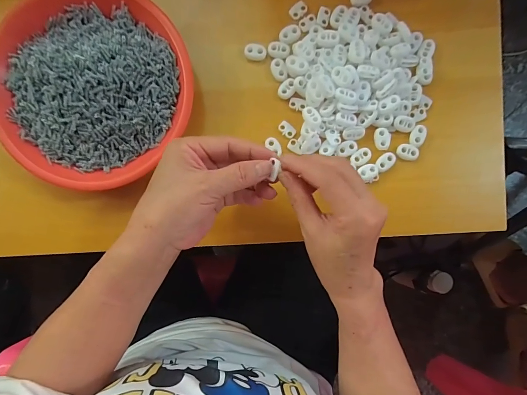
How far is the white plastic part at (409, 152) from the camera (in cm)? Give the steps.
Opposite edges: (395, 152), (419, 152)
Actual size ~ 2.4 cm
Apparent size = 419 - 395 = 24 px
Focal length ~ 310 px
Depth = focal length * actual size / apparent size = 310 * 2.4 / 24 = 31.0 cm
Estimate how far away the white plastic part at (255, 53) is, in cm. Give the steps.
Opposite edges: (243, 52), (267, 52)
Actual size ~ 2.4 cm
Apparent size = 267 - 243 = 24 px
Depth = focal length * actual size / apparent size = 310 * 2.4 / 24 = 31.0 cm
